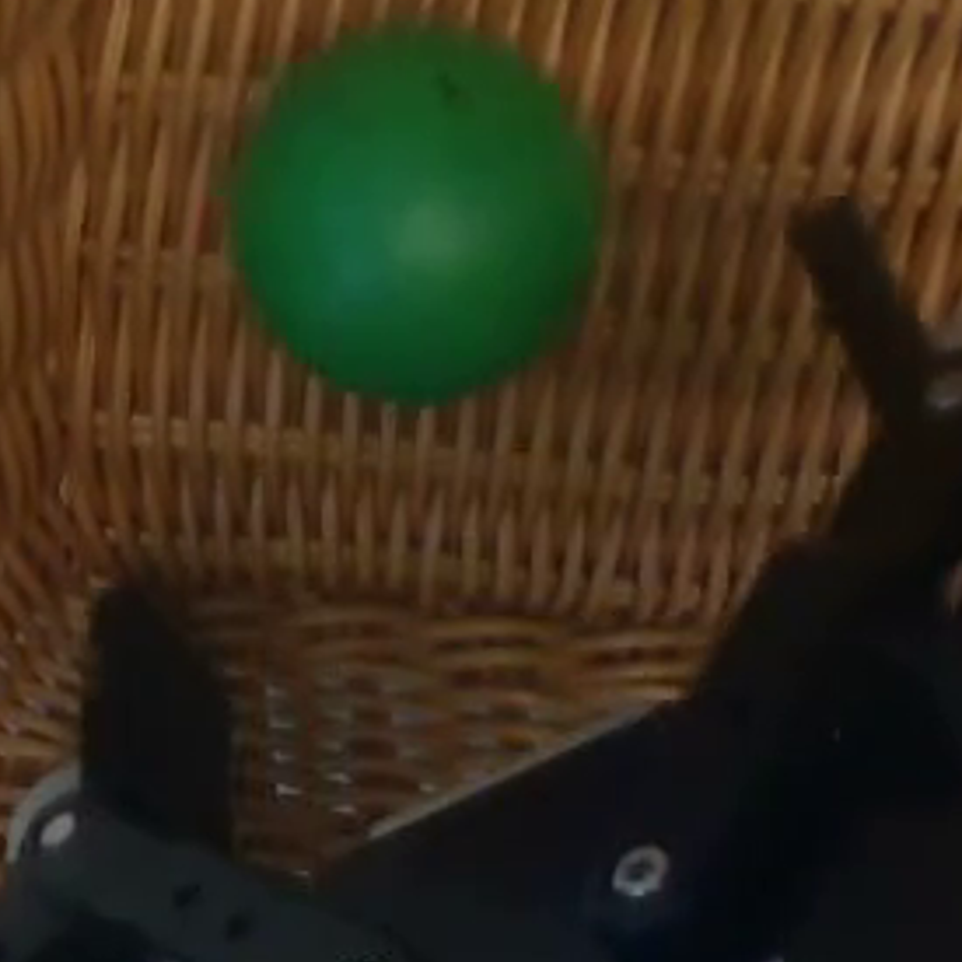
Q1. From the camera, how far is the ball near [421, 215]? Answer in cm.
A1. About 25.0 centimeters

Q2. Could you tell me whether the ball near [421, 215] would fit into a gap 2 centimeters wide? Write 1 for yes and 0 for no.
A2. 0

